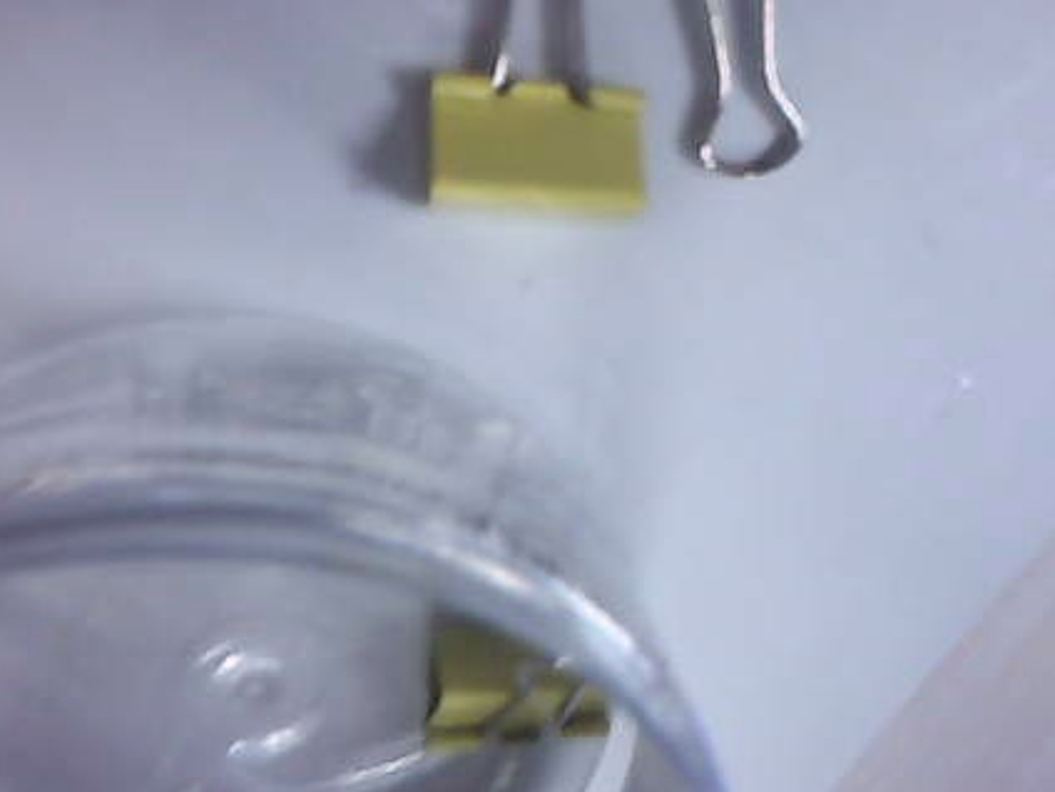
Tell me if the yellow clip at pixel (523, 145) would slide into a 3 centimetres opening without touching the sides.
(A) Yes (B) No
A

